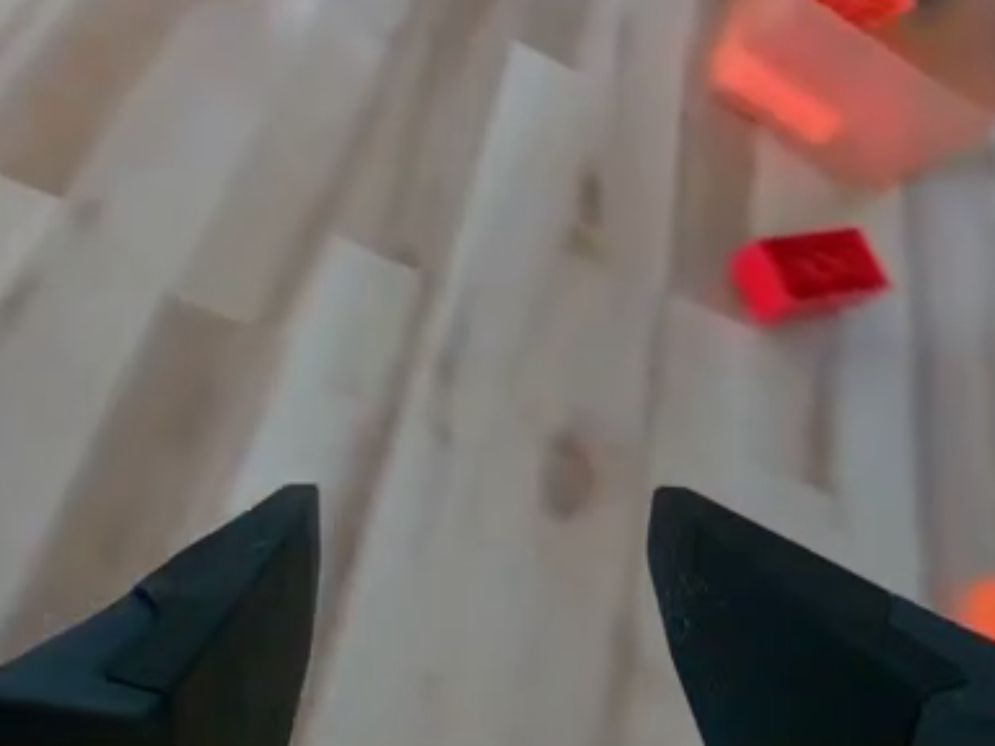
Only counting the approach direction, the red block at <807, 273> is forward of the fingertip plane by 253 mm.
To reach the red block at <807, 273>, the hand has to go right.
